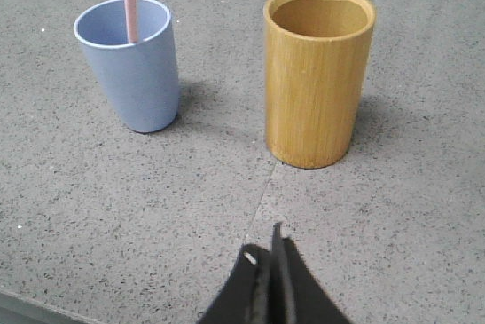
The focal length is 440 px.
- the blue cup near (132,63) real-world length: 11.9 cm
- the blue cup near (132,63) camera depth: 35.1 cm
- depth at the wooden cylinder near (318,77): 31.8 cm
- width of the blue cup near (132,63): 7.2 cm
